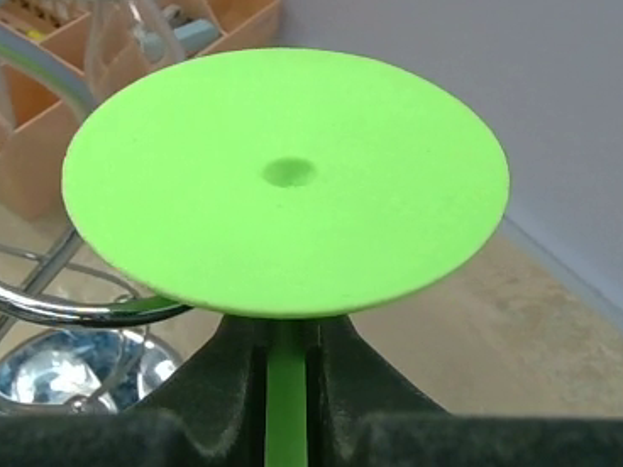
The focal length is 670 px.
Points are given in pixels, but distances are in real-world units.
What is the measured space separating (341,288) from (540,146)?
48.1cm

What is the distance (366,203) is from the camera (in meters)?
0.103

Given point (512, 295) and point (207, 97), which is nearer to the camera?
point (207, 97)

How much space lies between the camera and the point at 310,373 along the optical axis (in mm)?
95

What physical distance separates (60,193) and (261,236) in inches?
17.82

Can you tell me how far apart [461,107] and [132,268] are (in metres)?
0.066

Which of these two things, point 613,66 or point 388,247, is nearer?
point 388,247

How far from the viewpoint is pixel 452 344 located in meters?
0.488

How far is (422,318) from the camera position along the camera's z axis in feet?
1.634

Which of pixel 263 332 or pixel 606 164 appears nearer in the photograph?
pixel 263 332

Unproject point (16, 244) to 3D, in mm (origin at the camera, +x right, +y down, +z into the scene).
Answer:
(-221, 8, 489)

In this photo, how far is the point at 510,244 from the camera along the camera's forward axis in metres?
0.556

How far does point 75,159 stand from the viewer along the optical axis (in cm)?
10.8

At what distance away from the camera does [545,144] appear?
0.526m

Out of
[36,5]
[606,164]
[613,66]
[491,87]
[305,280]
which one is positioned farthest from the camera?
[36,5]

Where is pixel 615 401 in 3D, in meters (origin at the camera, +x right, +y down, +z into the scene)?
(0.216, 0.120, 0.478)

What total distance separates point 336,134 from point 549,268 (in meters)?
0.475

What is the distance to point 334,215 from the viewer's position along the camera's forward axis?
10.2 centimetres

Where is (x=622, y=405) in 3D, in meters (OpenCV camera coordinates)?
(0.221, 0.122, 0.477)

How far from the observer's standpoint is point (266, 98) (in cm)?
12.5

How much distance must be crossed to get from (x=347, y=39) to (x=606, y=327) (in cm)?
34.2

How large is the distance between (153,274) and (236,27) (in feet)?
1.945

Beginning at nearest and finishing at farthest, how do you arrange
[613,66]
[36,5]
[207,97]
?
[207,97]
[613,66]
[36,5]
